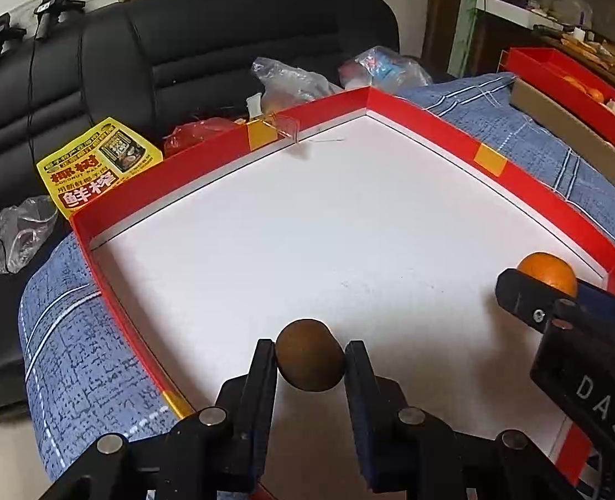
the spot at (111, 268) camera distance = 162 millimetres
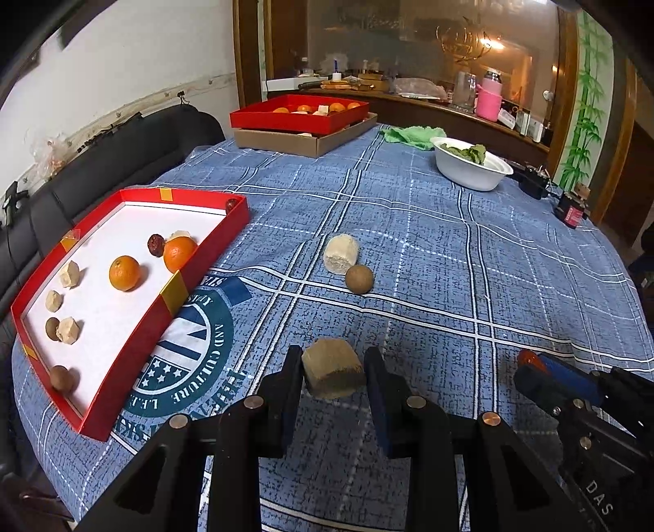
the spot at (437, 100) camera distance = 605 millimetres
